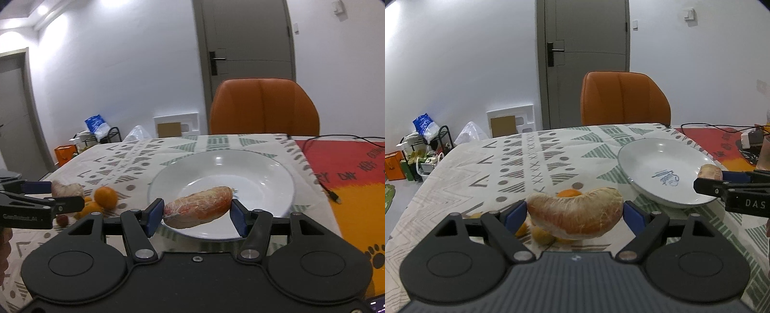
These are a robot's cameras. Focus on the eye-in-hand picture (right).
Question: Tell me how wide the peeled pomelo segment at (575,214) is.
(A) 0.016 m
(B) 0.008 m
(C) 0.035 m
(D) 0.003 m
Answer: (C) 0.035 m

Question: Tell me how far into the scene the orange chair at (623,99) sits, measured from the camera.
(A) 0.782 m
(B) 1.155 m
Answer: (A) 0.782 m

